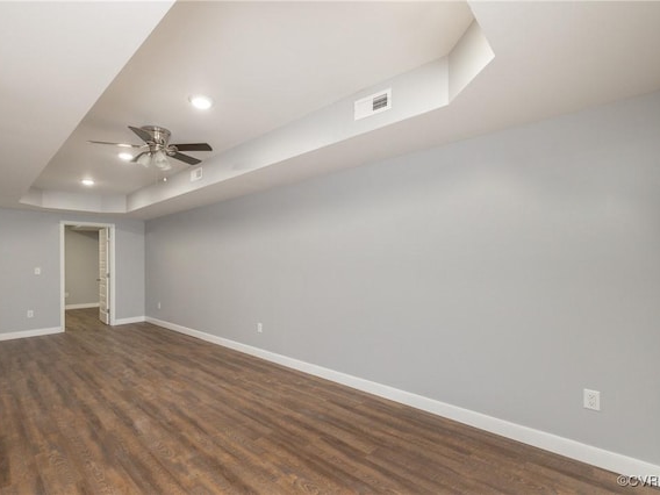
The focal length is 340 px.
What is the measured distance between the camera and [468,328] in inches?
112

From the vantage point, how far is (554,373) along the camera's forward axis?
8.00 ft

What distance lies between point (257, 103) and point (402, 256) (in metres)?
1.85

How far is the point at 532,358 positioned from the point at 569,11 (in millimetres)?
2152

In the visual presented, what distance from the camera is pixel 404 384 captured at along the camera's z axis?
322 centimetres

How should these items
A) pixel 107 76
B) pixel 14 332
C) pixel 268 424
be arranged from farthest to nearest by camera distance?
1. pixel 14 332
2. pixel 268 424
3. pixel 107 76

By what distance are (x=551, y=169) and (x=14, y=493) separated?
402 cm

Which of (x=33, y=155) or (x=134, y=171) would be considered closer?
(x=33, y=155)

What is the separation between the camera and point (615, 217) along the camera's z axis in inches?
88.4

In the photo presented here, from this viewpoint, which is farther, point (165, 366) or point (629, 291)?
point (165, 366)

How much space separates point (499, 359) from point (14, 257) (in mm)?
7722

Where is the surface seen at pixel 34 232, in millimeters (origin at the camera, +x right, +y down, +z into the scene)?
(-5514, -269, 6152)

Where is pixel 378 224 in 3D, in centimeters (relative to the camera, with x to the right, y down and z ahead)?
(47, -22, 340)

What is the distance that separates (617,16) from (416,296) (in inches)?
88.0

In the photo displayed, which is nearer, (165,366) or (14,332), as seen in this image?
(165,366)

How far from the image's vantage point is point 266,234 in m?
4.57

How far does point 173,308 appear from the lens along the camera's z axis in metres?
6.48

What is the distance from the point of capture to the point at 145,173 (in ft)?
15.9

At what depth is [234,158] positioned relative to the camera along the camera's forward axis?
380cm

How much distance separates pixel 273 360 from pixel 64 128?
334cm

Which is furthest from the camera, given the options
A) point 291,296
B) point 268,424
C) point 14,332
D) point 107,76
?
point 14,332

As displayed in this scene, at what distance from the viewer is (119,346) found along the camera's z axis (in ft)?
17.4

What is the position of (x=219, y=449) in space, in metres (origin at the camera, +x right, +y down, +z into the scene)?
(-0.81, 1.46, 2.45)
